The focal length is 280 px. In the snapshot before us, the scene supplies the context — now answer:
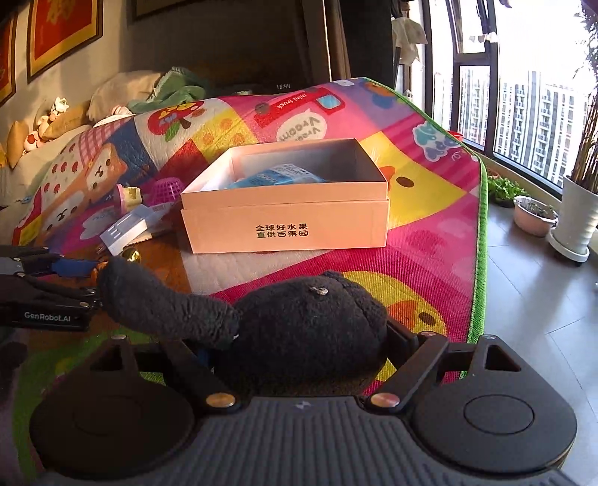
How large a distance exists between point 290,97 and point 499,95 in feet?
8.022

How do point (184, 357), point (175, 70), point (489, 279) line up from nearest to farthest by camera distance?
point (184, 357) < point (175, 70) < point (489, 279)

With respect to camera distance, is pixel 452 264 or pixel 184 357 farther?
pixel 452 264

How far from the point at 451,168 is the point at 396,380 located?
419mm

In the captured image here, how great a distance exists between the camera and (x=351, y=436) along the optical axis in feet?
0.139

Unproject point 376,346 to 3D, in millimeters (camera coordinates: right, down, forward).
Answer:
(27, 34, 96)

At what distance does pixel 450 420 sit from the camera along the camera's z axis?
0.141ft

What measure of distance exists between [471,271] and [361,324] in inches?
7.42

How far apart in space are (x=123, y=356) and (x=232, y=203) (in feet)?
0.633

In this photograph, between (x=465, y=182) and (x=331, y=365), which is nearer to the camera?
(x=331, y=365)

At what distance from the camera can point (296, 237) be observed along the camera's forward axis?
0.847 feet

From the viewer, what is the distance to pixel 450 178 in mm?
371

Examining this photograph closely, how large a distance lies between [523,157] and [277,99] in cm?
232.8

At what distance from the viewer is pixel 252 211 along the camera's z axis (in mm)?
245

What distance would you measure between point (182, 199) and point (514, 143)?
8.580 feet

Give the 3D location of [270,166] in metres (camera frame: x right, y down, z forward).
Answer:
(-0.049, -0.130, 0.403)

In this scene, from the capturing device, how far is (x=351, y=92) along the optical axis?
0.461 metres

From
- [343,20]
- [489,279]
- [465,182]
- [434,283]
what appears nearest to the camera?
[434,283]

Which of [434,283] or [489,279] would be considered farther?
[489,279]

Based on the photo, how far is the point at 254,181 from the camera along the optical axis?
316mm

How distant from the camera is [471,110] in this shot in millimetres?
2222

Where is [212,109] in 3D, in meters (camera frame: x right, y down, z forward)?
(-0.173, -0.272, 0.459)

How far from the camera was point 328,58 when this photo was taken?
60.5 centimetres
